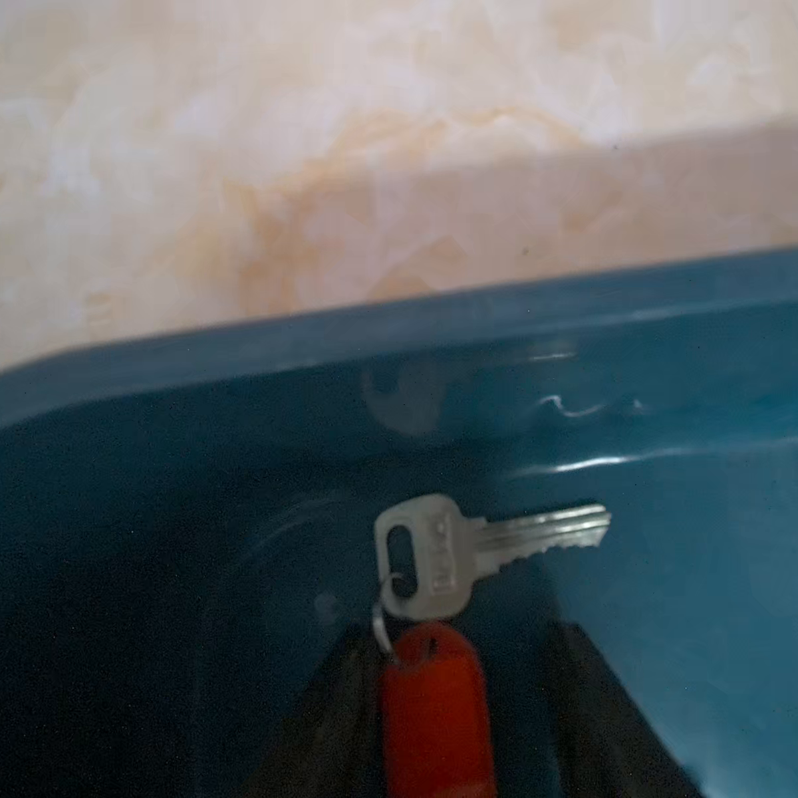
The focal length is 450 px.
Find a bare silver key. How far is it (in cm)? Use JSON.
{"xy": [462, 550], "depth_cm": 9.9}
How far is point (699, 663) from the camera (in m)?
0.098
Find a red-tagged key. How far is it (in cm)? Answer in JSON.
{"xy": [431, 679], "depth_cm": 8.7}
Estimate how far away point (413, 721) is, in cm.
8.5
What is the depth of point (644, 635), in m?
0.099
